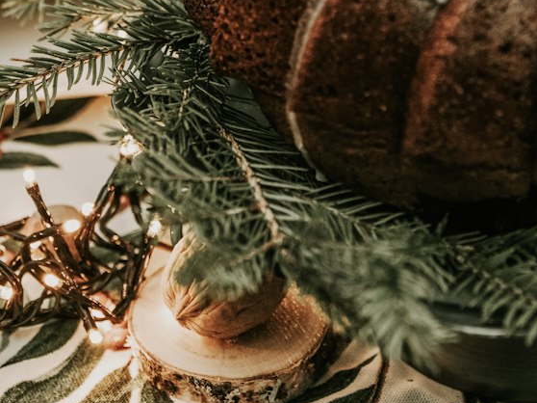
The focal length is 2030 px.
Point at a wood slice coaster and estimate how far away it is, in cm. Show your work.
Location: (228, 360)
Edge pixels: (130, 343), (320, 360)
Size in the image = sqrt((320 - 130)^2 + (360 - 343)^2) = 191 px
Real size: about 6.9 cm
Depth = focal length * real size / size in the image = 2030 * 6.9 / 191 = 73.3 cm
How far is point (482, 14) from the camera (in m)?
0.68
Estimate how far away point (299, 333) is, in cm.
73.7
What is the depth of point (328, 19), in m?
0.69
